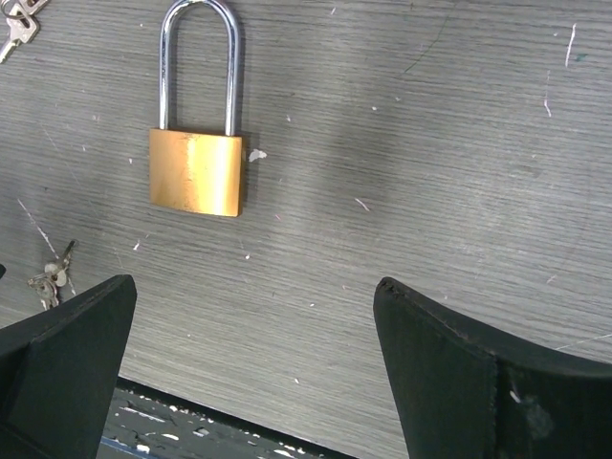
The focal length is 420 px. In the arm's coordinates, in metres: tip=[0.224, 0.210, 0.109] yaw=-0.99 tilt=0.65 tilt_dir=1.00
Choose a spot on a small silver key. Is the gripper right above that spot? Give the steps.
Small silver key: at (23, 26)
Spot straight below the gripper: (304, 219)
Gap right in the image ≈ -0.174 m
Gap up in the image ≈ 0.112 m
Image right, in the arm's axes = (cos(yaw), sin(yaw)) = (cos(-0.99), sin(-0.99)) = (0.549, -0.836)
Image up, in the arm's axes = (-sin(yaw), cos(yaw)) = (0.836, 0.549)
Move = gap right · image right + gap up · image up = -0.174 · (0.549, -0.836) + 0.112 · (0.836, 0.549) = (-0.002, 0.207) m
Target = tip + move = (0.224, 0.210) + (-0.002, 0.207) = (0.222, 0.417) m
Distance to move = √((-0.002)² + 0.207²) = 0.207 m
Lined up (within 0.02 m)? 0.207 ≥ 0.02, so no
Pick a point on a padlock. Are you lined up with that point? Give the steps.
Padlock: at (194, 160)
Spot straight below the gripper: (304, 219)
Gap right in the image ≈ -0.058 m
Gap up in the image ≈ 0.035 m
Image right, in the arm's axes = (cos(yaw), sin(yaw)) = (cos(-0.99), sin(-0.99)) = (0.549, -0.836)
Image up, in the arm's axes = (-sin(yaw), cos(yaw)) = (0.836, 0.549)
Move = gap right · image right + gap up · image up = -0.058 · (0.549, -0.836) + 0.035 · (0.836, 0.549) = (-0.003, 0.068) m
Target = tip + move = (0.224, 0.210) + (-0.003, 0.068) = (0.221, 0.278) m
Distance to move = √((-0.003)² + 0.068²) = 0.068 m
Lined up (within 0.02 m)? 0.068 ≥ 0.02, so no
